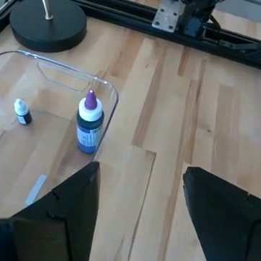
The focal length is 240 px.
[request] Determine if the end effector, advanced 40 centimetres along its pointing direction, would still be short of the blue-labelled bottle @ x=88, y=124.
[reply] no
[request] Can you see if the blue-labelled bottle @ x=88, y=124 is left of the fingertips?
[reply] yes
